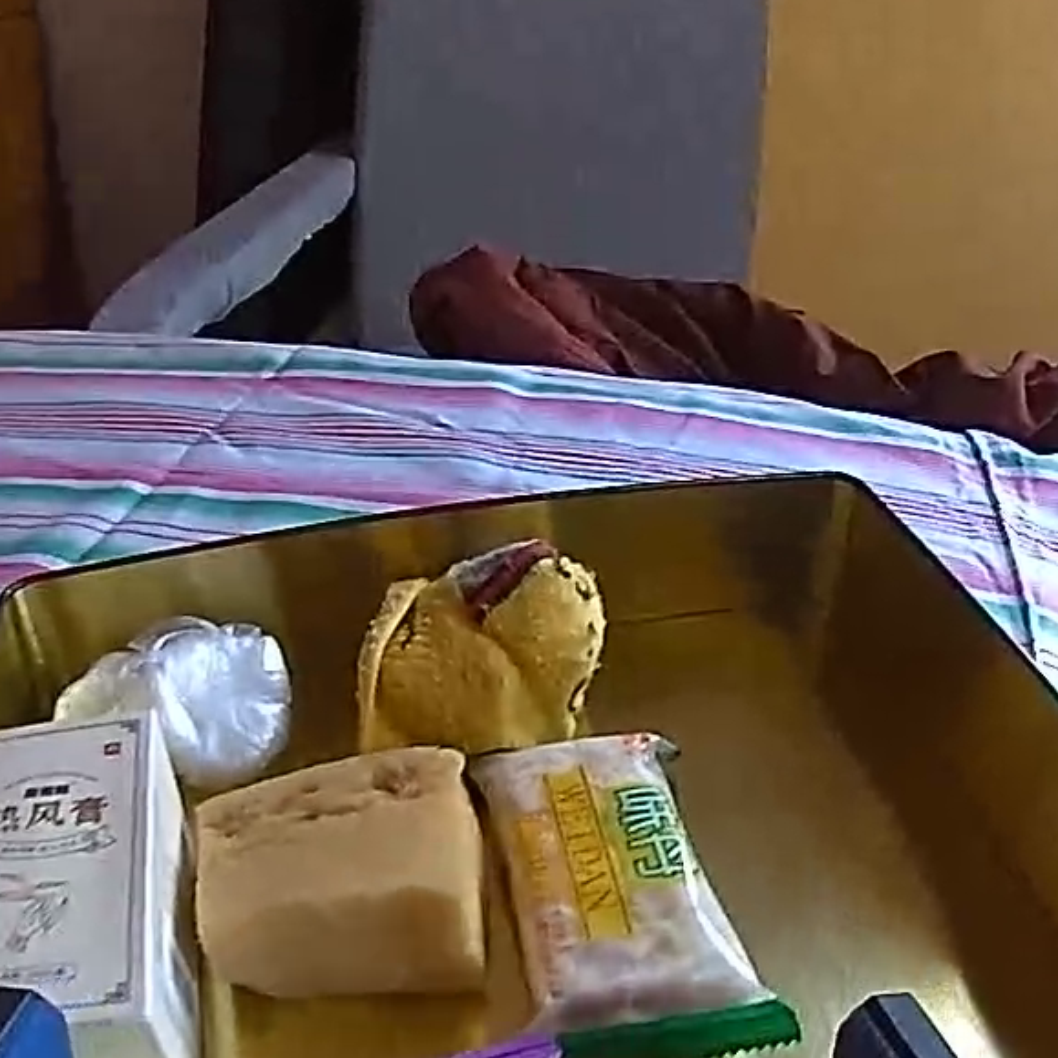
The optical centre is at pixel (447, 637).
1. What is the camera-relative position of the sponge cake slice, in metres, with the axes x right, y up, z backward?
[-0.025, -0.045, -0.247]
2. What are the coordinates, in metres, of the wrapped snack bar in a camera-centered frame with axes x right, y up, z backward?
[0.041, -0.047, -0.258]
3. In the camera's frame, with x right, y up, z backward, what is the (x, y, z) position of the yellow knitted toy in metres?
[0.011, 0.016, -0.311]
